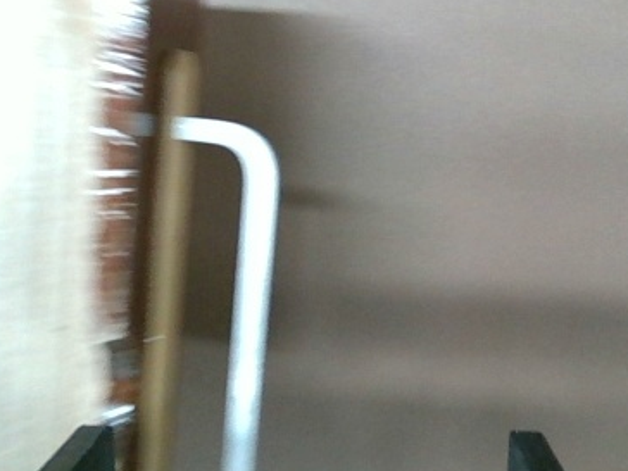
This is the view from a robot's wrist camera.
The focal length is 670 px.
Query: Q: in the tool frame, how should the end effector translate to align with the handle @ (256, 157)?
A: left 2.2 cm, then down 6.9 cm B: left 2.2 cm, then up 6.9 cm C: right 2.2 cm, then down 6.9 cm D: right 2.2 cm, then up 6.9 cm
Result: B: left 2.2 cm, then up 6.9 cm
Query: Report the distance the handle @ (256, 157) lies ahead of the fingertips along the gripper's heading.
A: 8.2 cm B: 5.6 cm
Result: B: 5.6 cm
